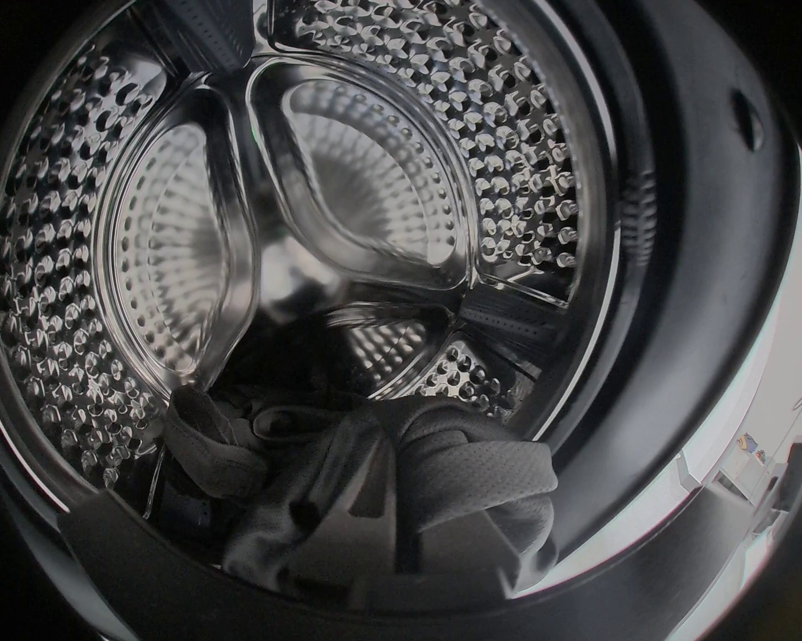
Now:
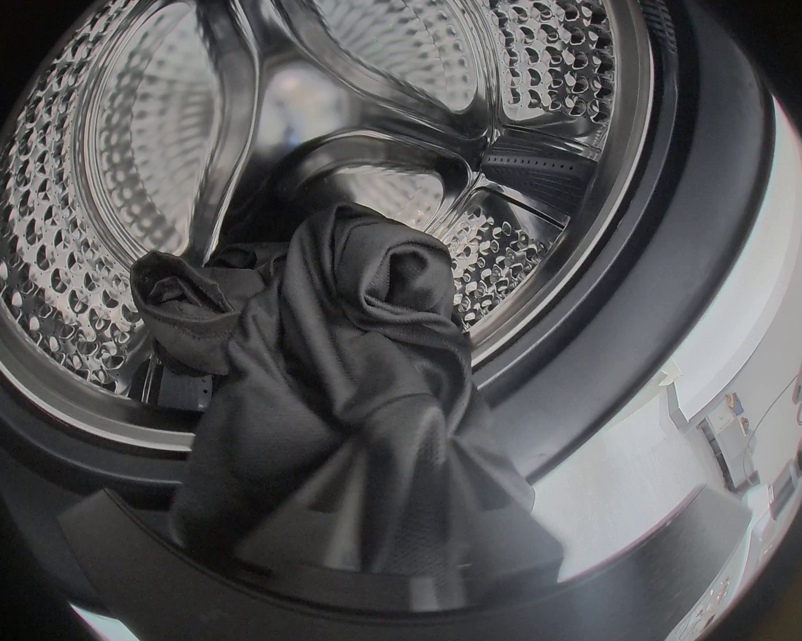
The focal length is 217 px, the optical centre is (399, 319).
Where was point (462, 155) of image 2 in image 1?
[442, 303]
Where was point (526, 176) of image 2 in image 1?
[497, 331]
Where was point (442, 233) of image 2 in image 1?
[426, 369]
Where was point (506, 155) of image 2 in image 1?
[479, 310]
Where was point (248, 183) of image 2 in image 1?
[253, 338]
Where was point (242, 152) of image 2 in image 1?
[248, 314]
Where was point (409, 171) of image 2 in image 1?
[396, 321]
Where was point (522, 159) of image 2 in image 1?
[493, 316]
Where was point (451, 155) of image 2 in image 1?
[432, 306]
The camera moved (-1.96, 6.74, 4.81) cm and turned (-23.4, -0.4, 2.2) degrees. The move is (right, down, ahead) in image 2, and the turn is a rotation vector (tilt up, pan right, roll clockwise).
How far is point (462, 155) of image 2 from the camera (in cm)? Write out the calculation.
Match in image 1: (442, 303)
Lens distortion: too large to triangulate
Estimated depth ~ 25.2 cm
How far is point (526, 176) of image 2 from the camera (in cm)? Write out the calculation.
Match in image 1: (497, 331)
Lens distortion: too large to triangulate
Estimated depth ~ 19.5 cm
